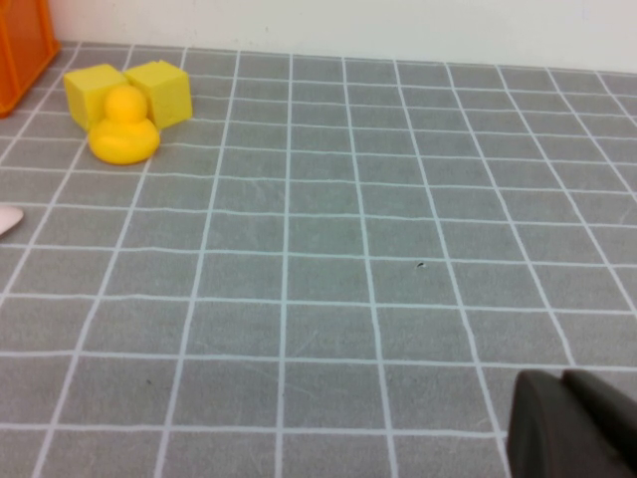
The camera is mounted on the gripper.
Distance from camera: which is greater, the spot at pixel (461, 48) or the spot at pixel (517, 311)?

the spot at pixel (461, 48)

Distance from camera: which is greater, the spot at pixel (59, 395) or the spot at pixel (121, 184)?

the spot at pixel (121, 184)

Distance from camera: which is greater, the spot at pixel (442, 337) or the spot at pixel (127, 404)?

the spot at pixel (442, 337)

For this image, determine the depth of the spot at pixel (434, 365).

30.8cm

The spot at pixel (442, 337) is how far from the spot at pixel (434, 365)?

2.1cm

How much is the distance from the spot at pixel (121, 184) to the spot at pixel (127, 404)?

17.1cm

